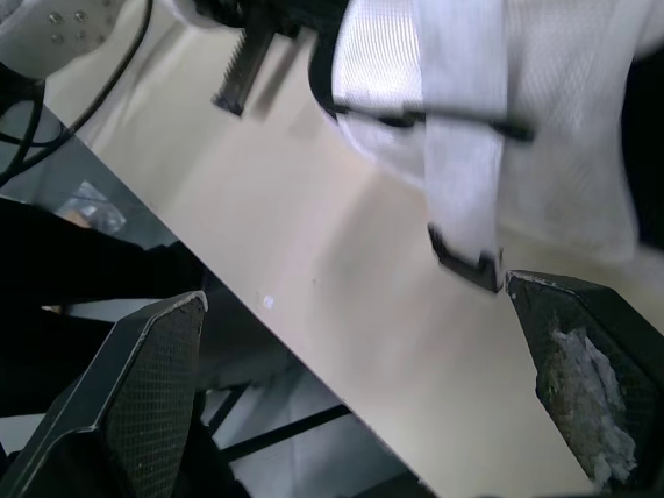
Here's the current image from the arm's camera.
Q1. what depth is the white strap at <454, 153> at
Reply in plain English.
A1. In camera coordinates, the white strap at <454, 153> has a depth of 10.1cm.

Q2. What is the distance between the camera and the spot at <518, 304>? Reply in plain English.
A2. The camera's distance to the spot at <518, 304> comes out to 9.9cm.

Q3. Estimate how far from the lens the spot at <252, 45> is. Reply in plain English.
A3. From where the picture was taken, the spot at <252, 45> is about 20.0cm away.

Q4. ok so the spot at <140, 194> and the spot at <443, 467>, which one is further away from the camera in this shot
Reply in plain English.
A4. Between the spot at <140, 194> and the spot at <443, 467>, the more distant from the lens is the spot at <140, 194>.

